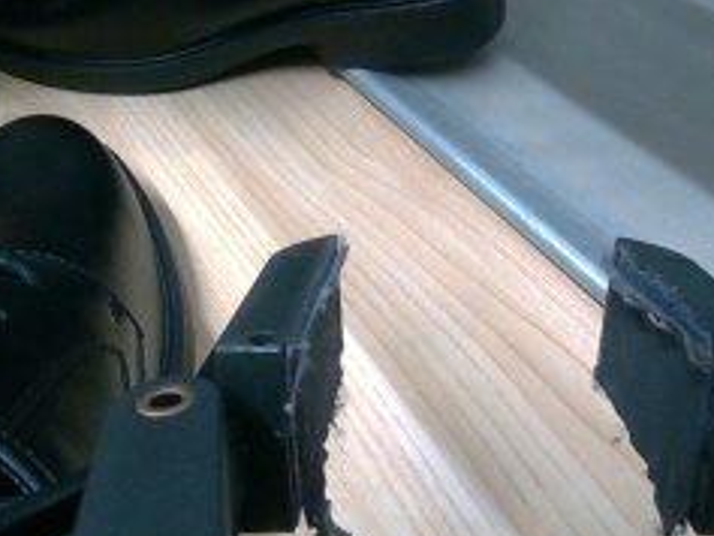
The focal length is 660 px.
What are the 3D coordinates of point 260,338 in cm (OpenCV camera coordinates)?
(-1.1, 0.8, 7.6)

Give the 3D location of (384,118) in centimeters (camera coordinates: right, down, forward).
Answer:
(1.4, -7.3, 32.2)

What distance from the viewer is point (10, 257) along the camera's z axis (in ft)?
0.522

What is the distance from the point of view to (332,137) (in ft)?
1.032

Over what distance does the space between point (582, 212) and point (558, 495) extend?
12.3cm

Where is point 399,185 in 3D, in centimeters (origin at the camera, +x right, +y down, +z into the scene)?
(1.9, -3.7, 29.0)

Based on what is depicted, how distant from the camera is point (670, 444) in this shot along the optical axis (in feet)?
0.265

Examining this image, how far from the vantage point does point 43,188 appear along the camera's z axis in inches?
8.40

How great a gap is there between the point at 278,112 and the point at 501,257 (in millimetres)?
140

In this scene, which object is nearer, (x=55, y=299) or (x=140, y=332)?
(x=55, y=299)

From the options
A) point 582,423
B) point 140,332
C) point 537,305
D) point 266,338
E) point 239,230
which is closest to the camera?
point 266,338

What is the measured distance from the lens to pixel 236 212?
28.6 cm

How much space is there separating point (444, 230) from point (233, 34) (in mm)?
152

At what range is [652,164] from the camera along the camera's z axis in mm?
285

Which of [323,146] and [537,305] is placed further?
[323,146]

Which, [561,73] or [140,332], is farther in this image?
[561,73]

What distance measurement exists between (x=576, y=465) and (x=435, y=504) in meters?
0.047

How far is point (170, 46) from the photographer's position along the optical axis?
33.0cm

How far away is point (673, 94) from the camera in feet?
1.037

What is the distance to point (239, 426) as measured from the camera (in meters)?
0.076

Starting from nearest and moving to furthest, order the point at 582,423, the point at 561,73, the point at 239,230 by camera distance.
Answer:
1. the point at 582,423
2. the point at 239,230
3. the point at 561,73

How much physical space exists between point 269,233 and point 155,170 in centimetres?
7.0

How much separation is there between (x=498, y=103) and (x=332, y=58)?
88mm
